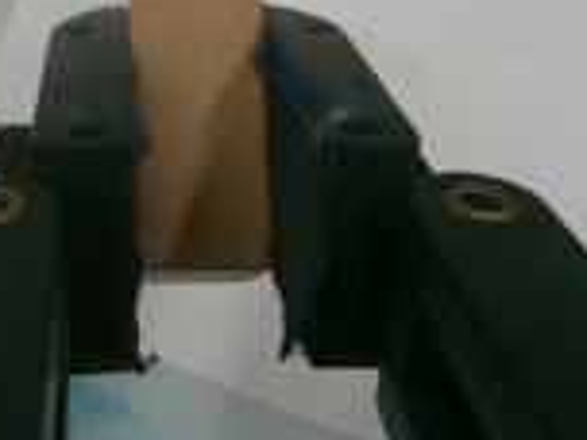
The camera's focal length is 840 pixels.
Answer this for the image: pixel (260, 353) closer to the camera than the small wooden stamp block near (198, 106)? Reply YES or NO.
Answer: NO
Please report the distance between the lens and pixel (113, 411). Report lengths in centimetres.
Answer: The camera is 15.1 centimetres from pixel (113, 411).
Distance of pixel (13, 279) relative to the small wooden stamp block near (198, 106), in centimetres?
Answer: Around 4.0 centimetres, point to point.
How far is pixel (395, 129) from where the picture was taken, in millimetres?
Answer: I'd say 85 millimetres.
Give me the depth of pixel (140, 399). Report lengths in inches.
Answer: Somewhere near 6.0 inches.
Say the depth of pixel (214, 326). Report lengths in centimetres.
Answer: It's about 15.7 centimetres away.
